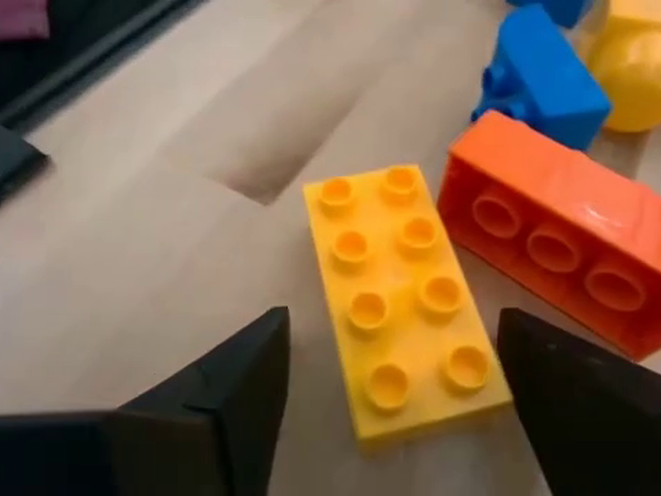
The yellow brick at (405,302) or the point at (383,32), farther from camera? the point at (383,32)
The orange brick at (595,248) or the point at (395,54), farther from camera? the point at (395,54)
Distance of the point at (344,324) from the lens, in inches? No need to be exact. about 4 inches
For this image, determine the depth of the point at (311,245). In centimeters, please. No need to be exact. about 13 centimeters
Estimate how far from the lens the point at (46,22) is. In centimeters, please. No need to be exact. about 20 centimeters
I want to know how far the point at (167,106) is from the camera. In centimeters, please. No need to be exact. about 17 centimeters
